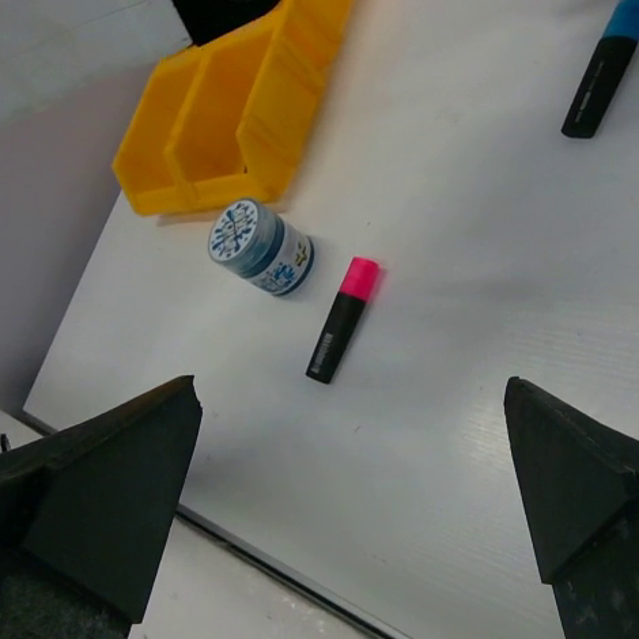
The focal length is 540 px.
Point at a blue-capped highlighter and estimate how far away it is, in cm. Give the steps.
Position in the image: (617, 46)
Endpoints: (592, 60), (622, 74)
Apparent size = √((622 - 592)² + (74 - 60)²) = 33 px
Real size ≈ 2.4 cm
Depth = focal length · real size / apparent size = 540 · 2.4 / 33 = 39.3 cm
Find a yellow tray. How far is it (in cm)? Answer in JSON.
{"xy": [220, 123], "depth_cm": 61.3}
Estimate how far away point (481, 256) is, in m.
0.386
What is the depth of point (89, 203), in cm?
79.9
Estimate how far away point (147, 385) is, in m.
0.566
